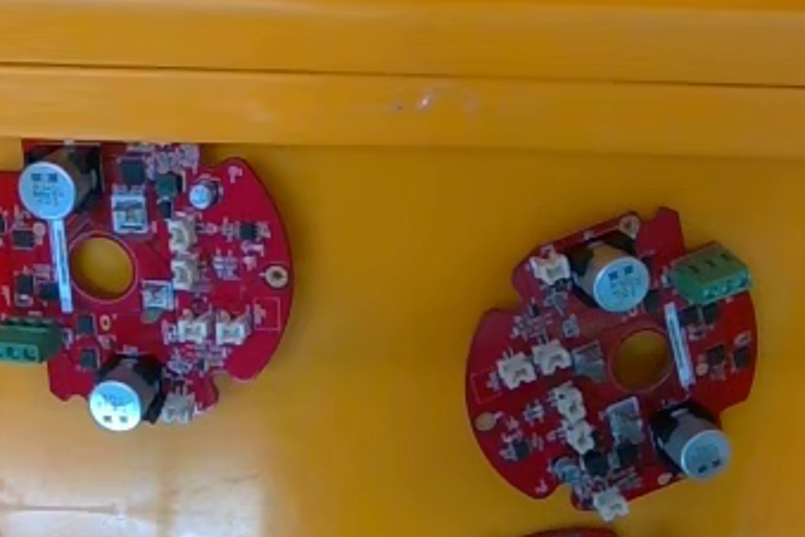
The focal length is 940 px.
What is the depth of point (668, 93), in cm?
19.1
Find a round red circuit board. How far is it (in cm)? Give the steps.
Pixel: (547, 390)
Opposite edges: (511, 483), (695, 253)
Size in the image = √((695 - 511)² + (483 - 253)²) = 295 px
True size ≈ 8.6 cm
Distance = focal length · true size / size in the image = 940 · 8.6 / 295 = 27.4 cm
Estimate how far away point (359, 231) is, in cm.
26.6
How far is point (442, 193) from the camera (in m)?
0.263
